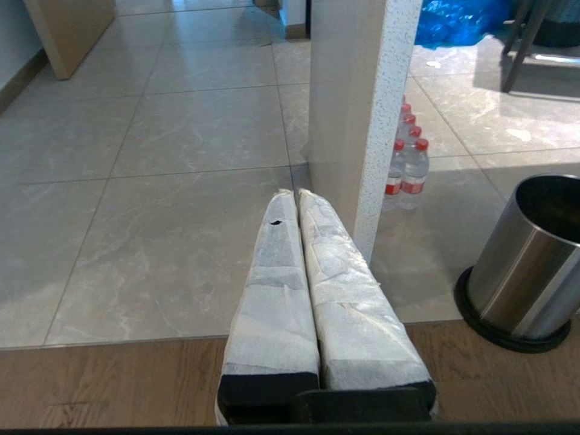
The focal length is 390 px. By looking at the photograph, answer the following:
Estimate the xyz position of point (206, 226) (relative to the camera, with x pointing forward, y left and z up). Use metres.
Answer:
(1.169, 0.256, -0.027)

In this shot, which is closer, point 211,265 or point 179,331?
point 179,331

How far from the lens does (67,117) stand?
168.2cm

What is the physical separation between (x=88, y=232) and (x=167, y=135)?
0.579 meters

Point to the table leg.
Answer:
[526,50]

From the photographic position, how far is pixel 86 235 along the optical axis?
112.9 cm

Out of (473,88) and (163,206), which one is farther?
(473,88)

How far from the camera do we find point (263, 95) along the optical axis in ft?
5.897

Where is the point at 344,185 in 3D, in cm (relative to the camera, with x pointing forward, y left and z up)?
(77.0, -10.3, 6.1)

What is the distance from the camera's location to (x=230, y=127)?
5.262ft

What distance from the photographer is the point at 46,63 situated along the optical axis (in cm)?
213.8

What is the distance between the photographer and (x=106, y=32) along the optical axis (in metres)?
2.530

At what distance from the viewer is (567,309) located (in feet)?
2.595

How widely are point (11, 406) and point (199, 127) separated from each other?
1161mm

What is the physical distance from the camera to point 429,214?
46.76 inches

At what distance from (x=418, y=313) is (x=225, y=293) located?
47.2 cm

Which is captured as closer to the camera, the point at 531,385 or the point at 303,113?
the point at 531,385

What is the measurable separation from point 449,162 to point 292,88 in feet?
2.691
